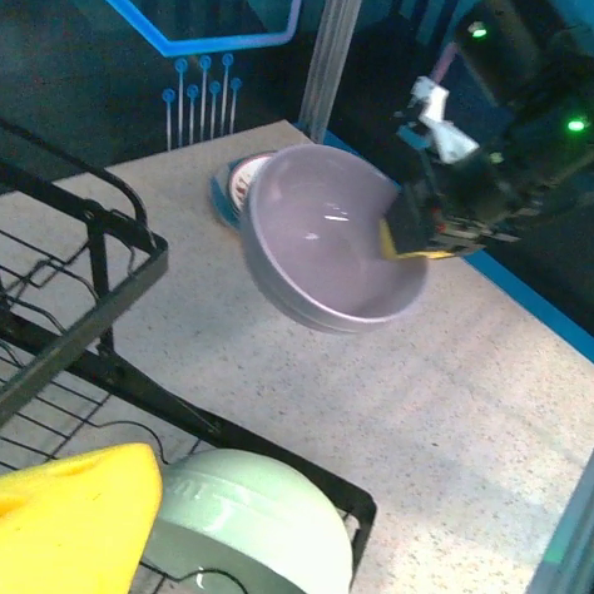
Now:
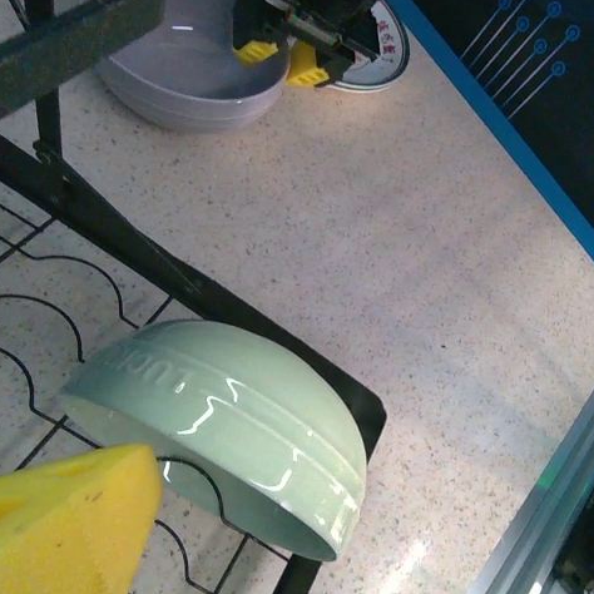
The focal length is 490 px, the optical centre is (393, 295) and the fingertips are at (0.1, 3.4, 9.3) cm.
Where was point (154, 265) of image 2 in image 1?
[183, 416]
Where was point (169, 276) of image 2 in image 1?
[194, 422]
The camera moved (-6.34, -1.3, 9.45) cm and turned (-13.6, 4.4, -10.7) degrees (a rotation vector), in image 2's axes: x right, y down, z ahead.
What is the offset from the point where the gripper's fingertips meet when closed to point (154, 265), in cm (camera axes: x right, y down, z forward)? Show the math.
Match in image 1: (183, 416)
Lens distortion: small
With the camera's turn undone = (183, 416) rotated by (13.6, -4.4, 10.7) degrees = (133, 255)
Shift in x = 133 - 154 = -21 px
Pixels from centre = 133 - 393 = -260 px
Depth = (focal length · move right - pixels from centre · move ahead) / shift = (490 · (-6.34) - (-260) · 9.45) / (-21) = (-3106.6 - (-2457)) / (-21) = -649.6 / (-21) = 30.9 cm
Right of the camera = (x - centre x) · depth / focal length = (154 - 393) · 30.9 / 490 = -15.1 cm
Down from the camera = (y - centre y) · depth / focal length = (265 - 295) · 30.9 / 490 = -1.9 cm
From the fingertips = (right, down, depth) - fingertips = (-15.1, -1.9, 30.9) - (0.1, 3.4, 9.3) = (-15.2, -5.3, 21.6) cm
Between the fingers? no
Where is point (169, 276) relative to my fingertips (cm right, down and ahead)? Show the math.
Match in image 1: (194, 422)
Lens distortion: small
With the camera's turn undone = (194, 422) rotated by (13.6, -4.4, 10.7) degrees = (144, 263)
Shift in x = 144 - 169 = -25 px
Pixels from centre = 144 - 393 = -249 px
Depth = (focal length · move right - pixels from centre · move ahead) / shift = (490 · (-6.34) - (-249) · 9.45) / (-25) = (-3106.6 - (-2353.05)) / (-25) = -753.55 / (-25) = 30.1 cm
Right of the camera = (x - centre x) · depth / focal length = (169 - 393) · 30.1 / 490 = -13.8 cm
Down from the camera = (y - centre y) · depth / focal length = (276 - 295) · 30.1 / 490 = -1.2 cm
From the fingertips = (right, down, depth) - fingertips = (-13.8, -1.2, 30.1) - (0.1, 3.4, 9.3) = (-13.9, -4.6, 20.8) cm
Between the fingers? no
